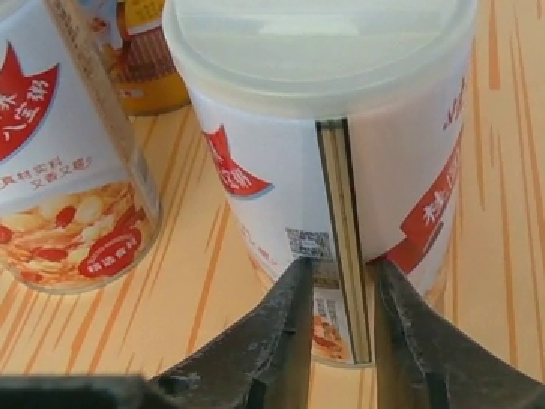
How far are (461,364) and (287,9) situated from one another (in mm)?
76

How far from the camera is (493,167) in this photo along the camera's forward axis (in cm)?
22.8

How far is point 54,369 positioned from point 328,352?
96mm

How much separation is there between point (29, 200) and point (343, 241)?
0.104 metres

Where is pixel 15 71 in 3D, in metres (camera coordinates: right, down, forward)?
(-0.064, -0.034, 0.157)

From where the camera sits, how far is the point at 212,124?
12.2cm

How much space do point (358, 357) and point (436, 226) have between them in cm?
5.7

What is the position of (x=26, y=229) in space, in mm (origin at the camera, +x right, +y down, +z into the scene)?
(-77, 8, 196)

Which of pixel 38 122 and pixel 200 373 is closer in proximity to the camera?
pixel 200 373

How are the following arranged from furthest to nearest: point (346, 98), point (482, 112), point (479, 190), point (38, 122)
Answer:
1. point (482, 112)
2. point (479, 190)
3. point (38, 122)
4. point (346, 98)

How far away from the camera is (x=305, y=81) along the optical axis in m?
0.105

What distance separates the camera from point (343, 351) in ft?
0.597

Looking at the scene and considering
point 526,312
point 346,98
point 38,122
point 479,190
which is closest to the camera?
point 346,98

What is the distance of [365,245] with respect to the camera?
0.138 meters

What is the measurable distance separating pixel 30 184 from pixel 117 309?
6.2cm

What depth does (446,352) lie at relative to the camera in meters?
0.086

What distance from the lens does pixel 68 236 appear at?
0.672ft

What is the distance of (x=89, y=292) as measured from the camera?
23.1 centimetres

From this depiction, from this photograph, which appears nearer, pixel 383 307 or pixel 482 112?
pixel 383 307

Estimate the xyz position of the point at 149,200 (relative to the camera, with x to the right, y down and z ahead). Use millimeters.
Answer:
(-46, -1, 232)

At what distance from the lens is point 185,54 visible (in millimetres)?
115
